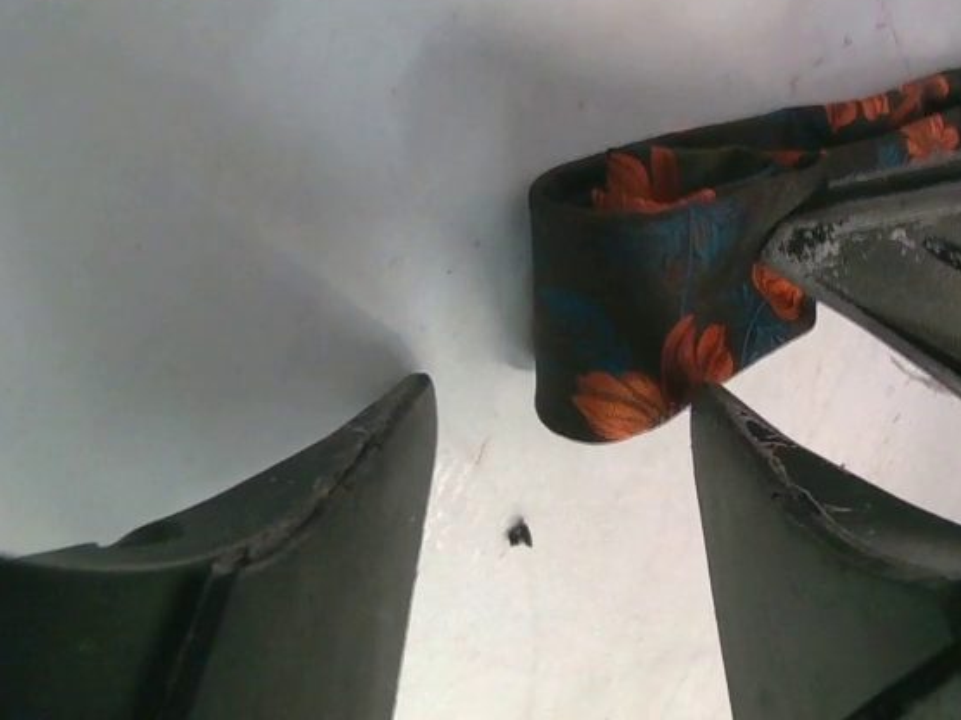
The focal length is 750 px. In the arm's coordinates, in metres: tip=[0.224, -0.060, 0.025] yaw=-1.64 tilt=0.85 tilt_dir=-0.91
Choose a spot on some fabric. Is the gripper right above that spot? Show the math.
Fabric: pixel (662, 309)
Where the gripper would land: (556, 395)
Gap right in the image ≈ 0.015 m
Gap up in the image ≈ 0.019 m
Image right, in the arm's axes = (cos(yaw), sin(yaw)) = (cos(-1.64), sin(-1.64)) = (-0.069, -0.998)
Image up, in the arm's axes = (-sin(yaw), cos(yaw)) = (0.998, -0.069)
Move = gap right × image right + gap up × image up = 0.015 × (-0.069, -0.998) + 0.019 × (0.998, -0.069) = (0.018, -0.016) m
Goal = tip + move = (0.224, -0.060) + (0.018, -0.016) = (0.242, -0.076) m
Distance to move = √(0.018² + (-0.016)²) = 0.024 m
Lined up (within 0.02 m)? 0.024 ≥ 0.02, so no
